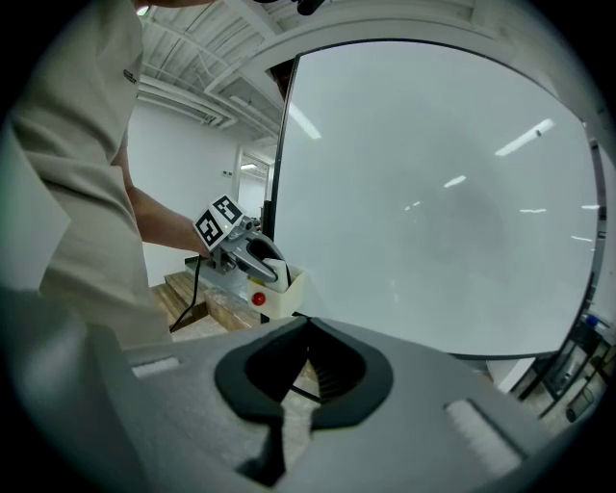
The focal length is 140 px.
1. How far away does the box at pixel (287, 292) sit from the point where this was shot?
Its depth is about 0.30 metres.
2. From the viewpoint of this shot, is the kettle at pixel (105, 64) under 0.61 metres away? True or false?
I don't see the kettle anywhere in the frame.
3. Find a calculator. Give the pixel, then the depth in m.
I don't see any calculator in this image.
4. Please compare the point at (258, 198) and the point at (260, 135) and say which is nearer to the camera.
It looks like the point at (260, 135) is nearer.
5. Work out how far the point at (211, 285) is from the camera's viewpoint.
Somewhere near 1.43 metres.
